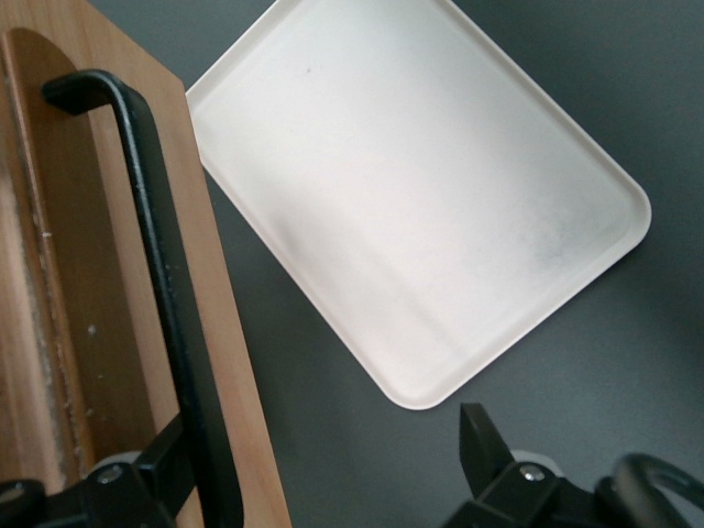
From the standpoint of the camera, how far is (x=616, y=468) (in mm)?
340

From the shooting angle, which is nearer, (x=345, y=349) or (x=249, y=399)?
(x=249, y=399)

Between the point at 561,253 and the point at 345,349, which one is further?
the point at 345,349

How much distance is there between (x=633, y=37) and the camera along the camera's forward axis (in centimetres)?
35.3

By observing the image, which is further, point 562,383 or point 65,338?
point 562,383

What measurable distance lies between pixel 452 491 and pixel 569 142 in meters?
0.319

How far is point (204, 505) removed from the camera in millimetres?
121

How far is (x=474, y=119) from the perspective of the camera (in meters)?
0.375

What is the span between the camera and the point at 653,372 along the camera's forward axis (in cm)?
34.1

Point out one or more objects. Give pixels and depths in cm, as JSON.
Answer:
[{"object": "handle", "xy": [166, 276], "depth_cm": 12.5}]

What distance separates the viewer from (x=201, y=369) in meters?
0.128

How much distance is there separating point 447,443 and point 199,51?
0.454m

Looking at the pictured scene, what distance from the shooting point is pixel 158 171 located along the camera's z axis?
0.138 m

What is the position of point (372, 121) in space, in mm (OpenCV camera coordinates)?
(14, -133, 393)

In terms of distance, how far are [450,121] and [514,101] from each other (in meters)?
0.057

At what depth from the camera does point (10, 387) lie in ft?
0.416

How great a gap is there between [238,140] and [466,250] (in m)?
0.245

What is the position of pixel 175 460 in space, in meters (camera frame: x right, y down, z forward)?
(-0.051, 0.055, 0.118)
